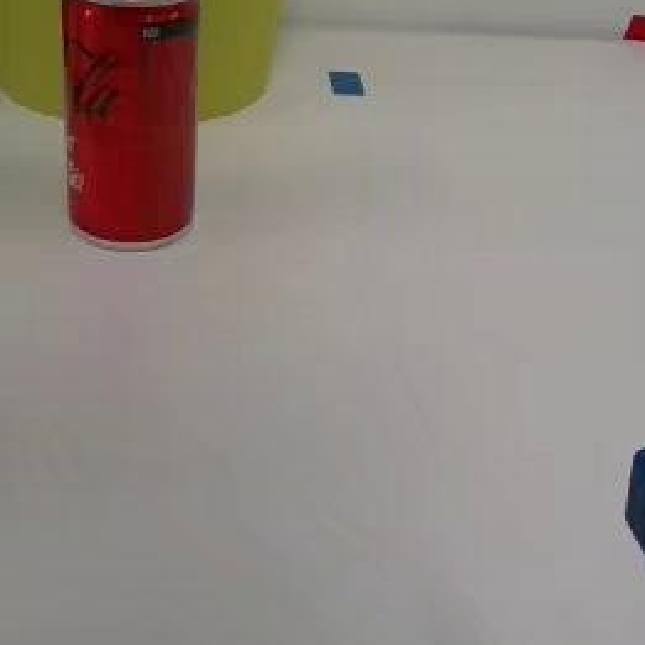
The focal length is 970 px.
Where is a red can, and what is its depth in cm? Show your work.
Pixel: (129, 53)
Edge pixels: (65, 105), (193, 105)
Size in pixels = 193 - 65 = 128 px
Physical size ≈ 4.9 cm
Distance = focal length · physical size / size in pixels = 970 · 4.9 / 128 = 37.1 cm
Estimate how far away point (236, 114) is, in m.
0.527
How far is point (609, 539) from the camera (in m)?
0.279
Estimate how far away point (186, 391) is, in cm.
32.2
